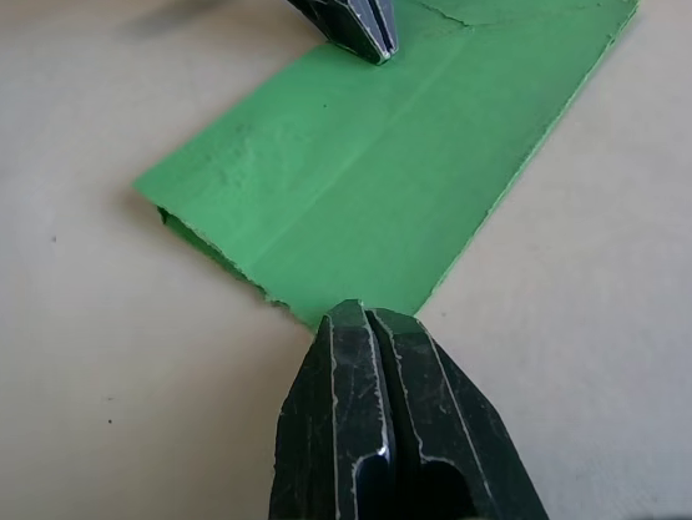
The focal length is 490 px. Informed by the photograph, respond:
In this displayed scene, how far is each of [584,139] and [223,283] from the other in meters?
0.10

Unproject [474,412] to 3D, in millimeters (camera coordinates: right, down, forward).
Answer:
(17, 21, 66)

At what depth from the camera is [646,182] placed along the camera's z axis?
0.12 m

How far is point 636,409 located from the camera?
9.5 cm

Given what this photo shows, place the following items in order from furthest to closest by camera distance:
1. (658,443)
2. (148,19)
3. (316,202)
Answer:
(148,19) > (316,202) > (658,443)

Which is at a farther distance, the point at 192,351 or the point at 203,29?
the point at 203,29

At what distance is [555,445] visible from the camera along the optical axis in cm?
9.1

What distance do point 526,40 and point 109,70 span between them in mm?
130

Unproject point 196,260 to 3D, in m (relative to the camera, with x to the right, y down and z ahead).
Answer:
(-0.036, 0.000, 0.117)

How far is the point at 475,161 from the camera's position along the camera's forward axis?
12.7cm

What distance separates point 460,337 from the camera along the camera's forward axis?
0.10m

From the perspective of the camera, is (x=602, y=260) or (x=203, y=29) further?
(x=203, y=29)

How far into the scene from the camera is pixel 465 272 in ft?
0.37

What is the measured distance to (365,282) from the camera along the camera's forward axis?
0.11m

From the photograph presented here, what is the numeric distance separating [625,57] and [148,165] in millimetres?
140

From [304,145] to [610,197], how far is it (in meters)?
0.08

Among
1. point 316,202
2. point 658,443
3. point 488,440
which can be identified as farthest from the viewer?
point 316,202

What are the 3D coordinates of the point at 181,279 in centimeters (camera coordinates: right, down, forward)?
(-3.9, 0.5, 11.4)

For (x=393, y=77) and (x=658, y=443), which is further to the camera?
(x=393, y=77)

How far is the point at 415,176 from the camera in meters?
0.13

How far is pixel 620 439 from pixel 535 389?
0.055 feet

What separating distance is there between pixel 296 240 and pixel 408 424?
0.06 m

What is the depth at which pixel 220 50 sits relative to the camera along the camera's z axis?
0.15m
